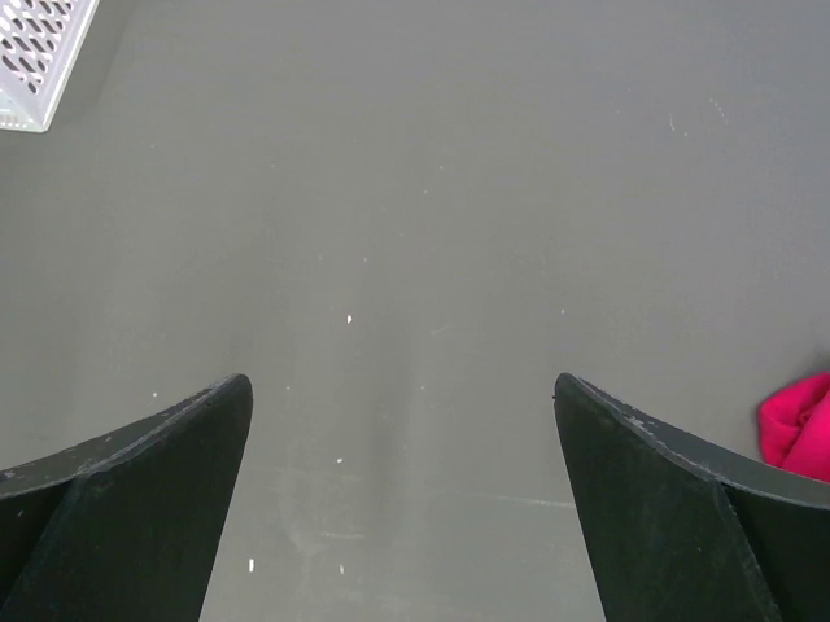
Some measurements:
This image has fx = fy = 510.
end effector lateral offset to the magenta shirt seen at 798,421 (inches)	right 11.0
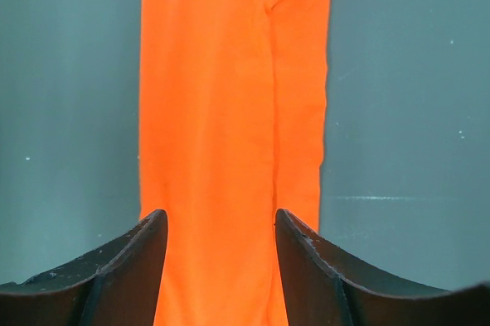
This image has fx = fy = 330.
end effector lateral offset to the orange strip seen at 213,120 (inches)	left 0.4
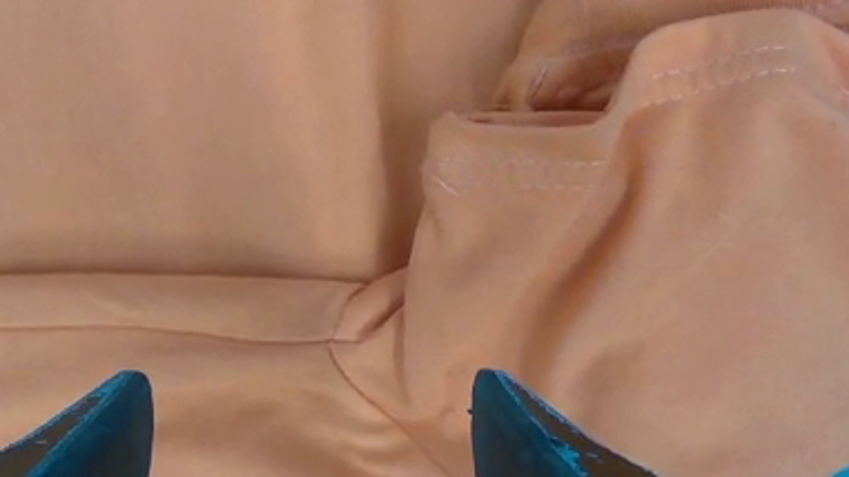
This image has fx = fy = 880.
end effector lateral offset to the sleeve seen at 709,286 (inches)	right 3.8
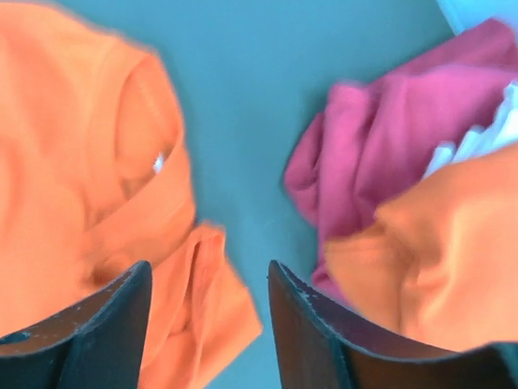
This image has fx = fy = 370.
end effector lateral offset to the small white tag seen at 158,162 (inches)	left 1.7
